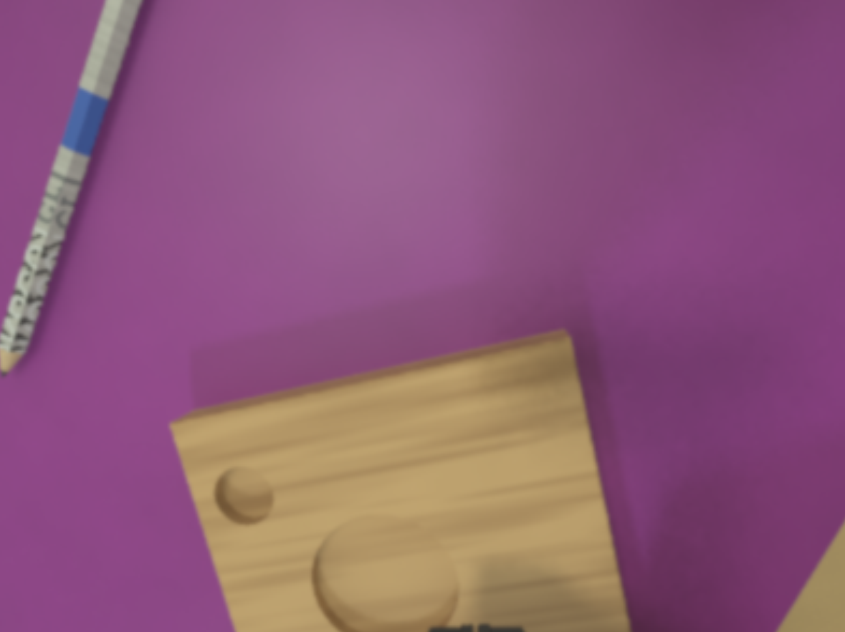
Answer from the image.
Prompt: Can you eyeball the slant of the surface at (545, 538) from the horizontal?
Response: approximately 0°

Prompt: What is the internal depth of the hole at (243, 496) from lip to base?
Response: approximately 5mm

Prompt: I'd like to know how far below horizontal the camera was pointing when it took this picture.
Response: approximately 81°

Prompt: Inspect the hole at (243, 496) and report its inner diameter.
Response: approximately 16mm

